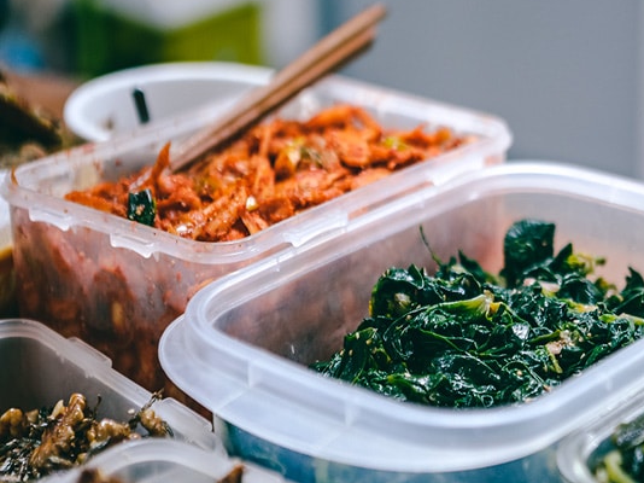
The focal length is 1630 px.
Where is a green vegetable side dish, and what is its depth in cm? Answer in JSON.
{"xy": [496, 325], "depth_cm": 53.1}
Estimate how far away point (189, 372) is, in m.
0.49
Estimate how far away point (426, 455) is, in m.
0.45
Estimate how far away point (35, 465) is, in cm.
50.3
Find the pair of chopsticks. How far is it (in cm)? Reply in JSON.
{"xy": [282, 85], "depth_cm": 63.2}
